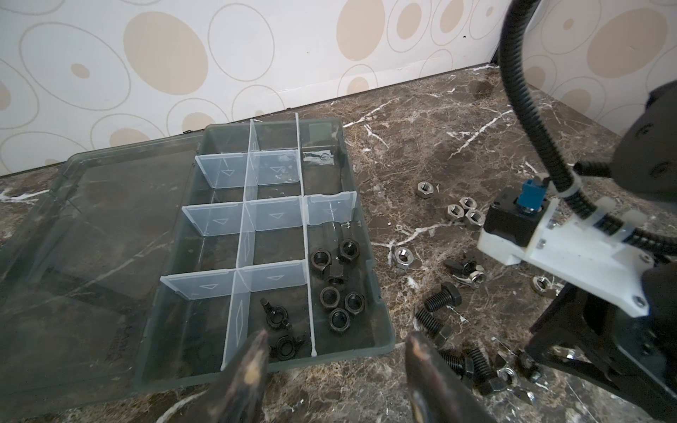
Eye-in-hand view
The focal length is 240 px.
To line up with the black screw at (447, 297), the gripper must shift right.
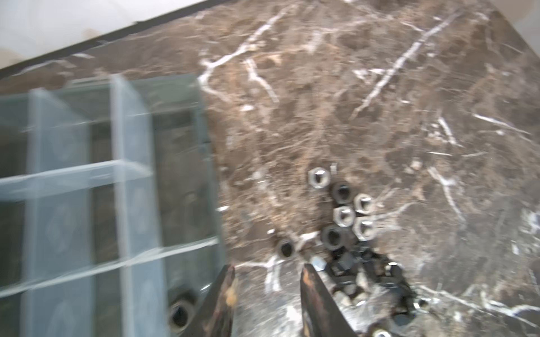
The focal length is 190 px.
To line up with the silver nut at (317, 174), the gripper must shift right.
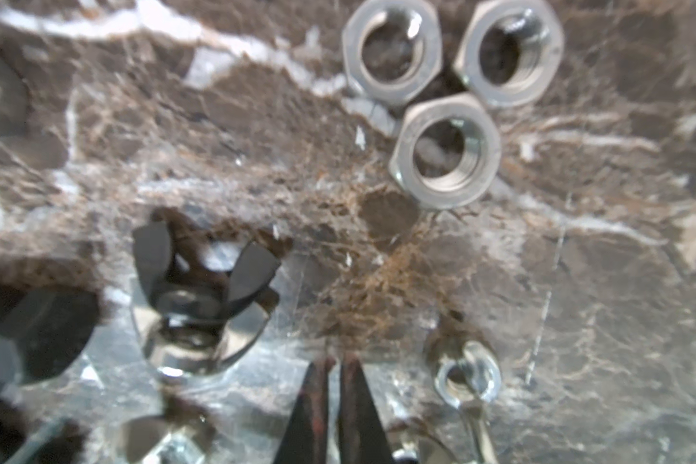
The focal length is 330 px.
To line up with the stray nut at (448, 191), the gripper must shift right.
